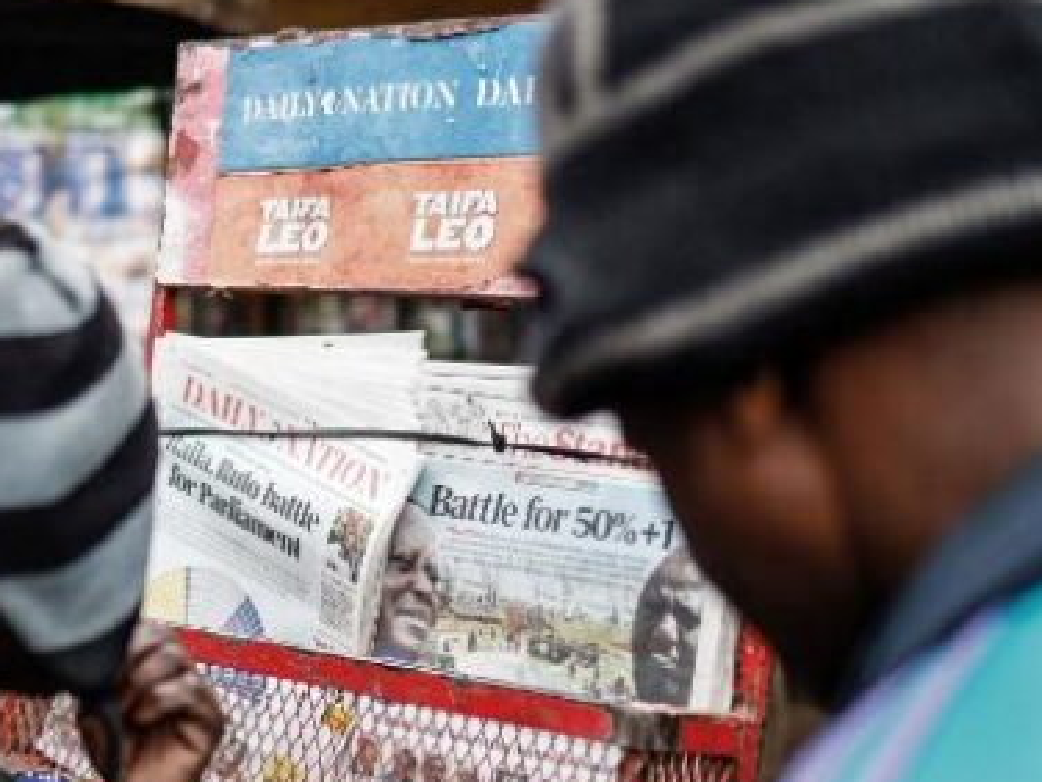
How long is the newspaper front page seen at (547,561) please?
0.40 m

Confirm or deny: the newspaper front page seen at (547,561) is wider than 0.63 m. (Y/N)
N

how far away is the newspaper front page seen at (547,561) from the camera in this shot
3.02 m

